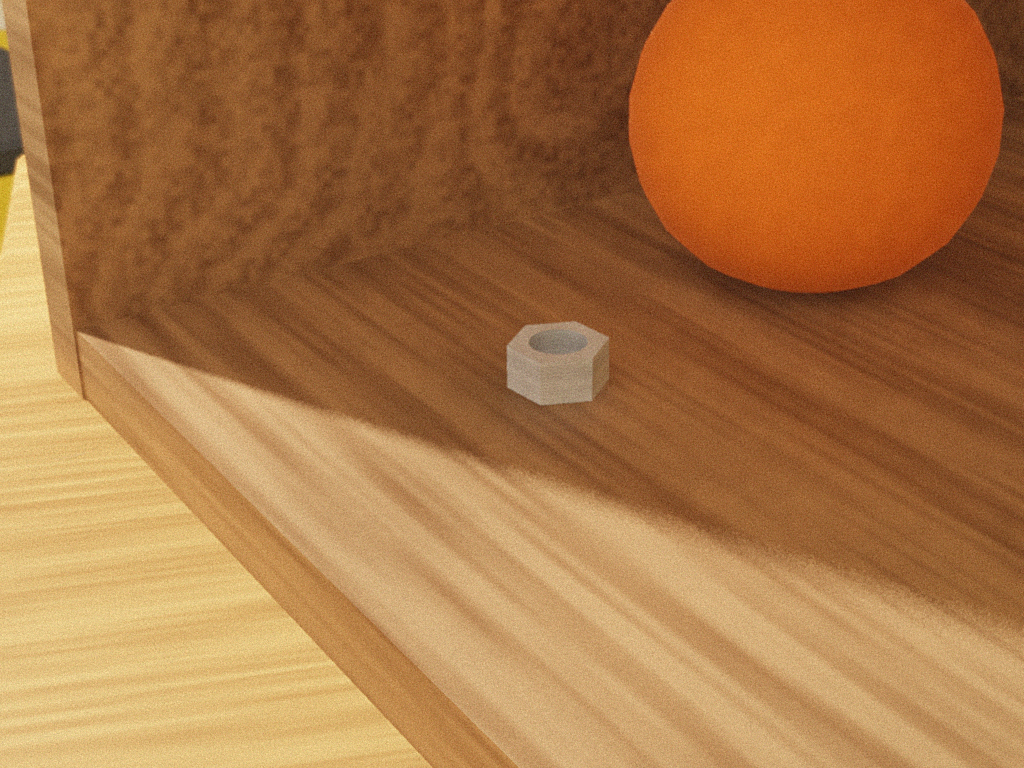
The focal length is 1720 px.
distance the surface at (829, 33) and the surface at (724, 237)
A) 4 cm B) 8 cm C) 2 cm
A
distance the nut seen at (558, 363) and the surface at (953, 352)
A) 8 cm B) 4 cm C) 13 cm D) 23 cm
A
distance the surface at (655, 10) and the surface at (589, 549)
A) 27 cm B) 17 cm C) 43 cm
B
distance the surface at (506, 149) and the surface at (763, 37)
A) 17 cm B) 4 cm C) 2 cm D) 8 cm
D
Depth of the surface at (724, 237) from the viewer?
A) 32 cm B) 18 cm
A
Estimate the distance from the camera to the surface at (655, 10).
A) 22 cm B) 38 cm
B
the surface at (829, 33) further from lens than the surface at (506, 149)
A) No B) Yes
A
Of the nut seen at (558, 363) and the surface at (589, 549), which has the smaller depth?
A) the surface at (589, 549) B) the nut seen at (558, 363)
A
